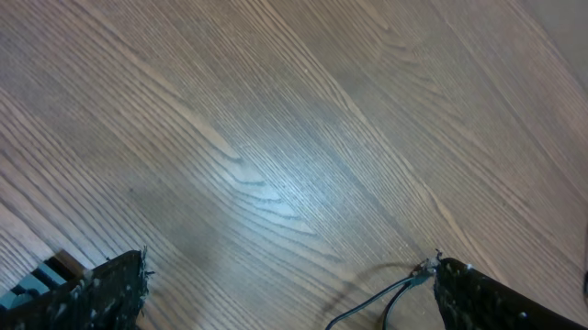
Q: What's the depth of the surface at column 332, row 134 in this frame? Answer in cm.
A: 39.0 cm
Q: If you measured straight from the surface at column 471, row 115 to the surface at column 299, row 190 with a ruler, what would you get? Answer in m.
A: 0.302 m
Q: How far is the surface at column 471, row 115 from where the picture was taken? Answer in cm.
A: 45.9 cm
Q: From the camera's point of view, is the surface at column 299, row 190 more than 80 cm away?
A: no
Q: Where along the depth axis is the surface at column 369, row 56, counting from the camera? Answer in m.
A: 0.414 m
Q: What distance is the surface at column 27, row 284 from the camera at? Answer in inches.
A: 10.7 in
